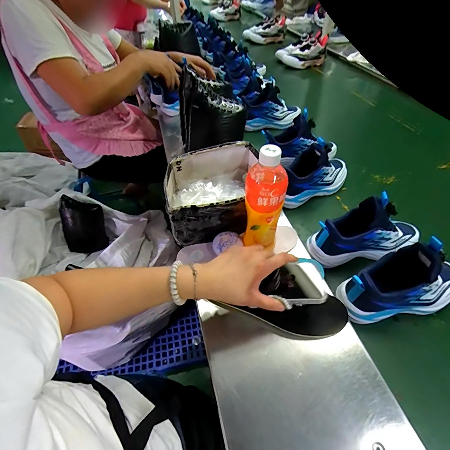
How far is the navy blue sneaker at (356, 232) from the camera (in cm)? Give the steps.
Opposite edges: (308, 252), (396, 212)
Real span across the line of sight ≈ 18.6 cm
Span in pixels = √((396 - 308)² + (252 - 212)²) = 97 px
Focal length ≈ 250 px
Depth = focal length × real span / span in pixels = 250 × 18.6 / 97 = 47.9 cm
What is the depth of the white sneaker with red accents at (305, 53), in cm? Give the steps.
Opposite edges: (276, 57), (328, 34)
Real span across the line of sight ≈ 29.4 cm
Span in pixels = √((328 - 276)² + (57 - 34)²) = 57 px
Depth = focal length × real span / span in pixels = 250 × 29.4 / 57 = 128.9 cm
